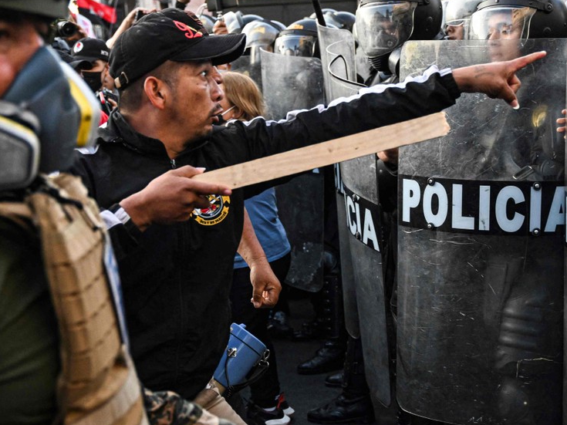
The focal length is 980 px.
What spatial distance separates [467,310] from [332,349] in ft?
9.13

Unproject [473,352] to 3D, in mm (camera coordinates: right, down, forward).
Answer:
(708, 523, 3614)

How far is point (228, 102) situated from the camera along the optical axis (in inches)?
207

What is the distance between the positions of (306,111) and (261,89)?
359 cm

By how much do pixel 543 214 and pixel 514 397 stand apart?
0.69 metres

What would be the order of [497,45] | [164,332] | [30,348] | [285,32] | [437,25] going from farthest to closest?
[285,32] > [437,25] > [497,45] > [164,332] > [30,348]

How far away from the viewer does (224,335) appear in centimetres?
291

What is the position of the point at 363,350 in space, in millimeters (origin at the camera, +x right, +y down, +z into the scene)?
(344, 590, 4163)

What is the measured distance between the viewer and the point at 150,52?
9.62ft

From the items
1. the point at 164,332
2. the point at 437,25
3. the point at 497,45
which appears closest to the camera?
the point at 164,332

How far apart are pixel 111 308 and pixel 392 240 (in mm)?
2769

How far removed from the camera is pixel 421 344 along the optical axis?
3723mm

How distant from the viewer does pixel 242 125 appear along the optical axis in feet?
10.5

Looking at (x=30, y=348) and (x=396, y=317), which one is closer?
(x=30, y=348)

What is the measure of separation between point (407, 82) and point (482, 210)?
0.77m

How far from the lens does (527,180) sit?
3504 millimetres

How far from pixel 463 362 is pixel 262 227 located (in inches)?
73.3

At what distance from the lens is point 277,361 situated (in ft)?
21.6

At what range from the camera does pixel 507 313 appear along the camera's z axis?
3568 millimetres

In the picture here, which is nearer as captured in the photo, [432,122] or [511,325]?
[432,122]

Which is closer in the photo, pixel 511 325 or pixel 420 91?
pixel 420 91

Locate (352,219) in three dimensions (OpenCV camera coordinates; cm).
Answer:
(31, 3, 435)

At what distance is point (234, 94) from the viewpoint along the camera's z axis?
529 centimetres
